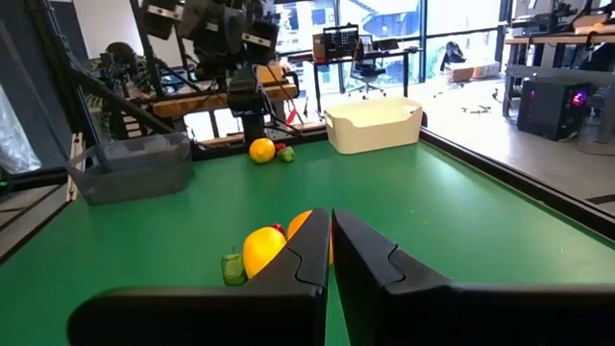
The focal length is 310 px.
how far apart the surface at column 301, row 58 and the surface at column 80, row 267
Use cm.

346.0

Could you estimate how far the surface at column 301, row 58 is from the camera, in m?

3.536

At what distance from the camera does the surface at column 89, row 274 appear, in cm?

37.4

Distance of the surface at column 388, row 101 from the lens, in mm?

742

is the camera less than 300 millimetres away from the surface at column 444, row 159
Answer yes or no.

no

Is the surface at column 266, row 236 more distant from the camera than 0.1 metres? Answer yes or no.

yes

